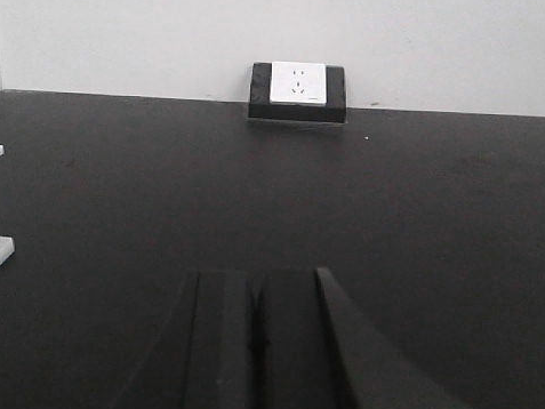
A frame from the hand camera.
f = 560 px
Depth estimate for the spot at pixel 238,166, please. Use cm. Round it. Say it as you would aloud.
Sixty-three centimetres.
Give me the depth of the spot at pixel 129,293. Use cm. Round it. Say it as you would aloud.
Forty-one centimetres.
Which is farther from the spot the photo was taken from, the spot at pixel 42,185 or the spot at pixel 317,394?
The spot at pixel 42,185.
Identify the one closer to the camera: the spot at pixel 218,303 or the spot at pixel 266,130.
The spot at pixel 218,303.
Can you tell how far the spot at pixel 261,105 is from the camera? Use cm. Round it. Say it as you would aloud.
Eighty-one centimetres.
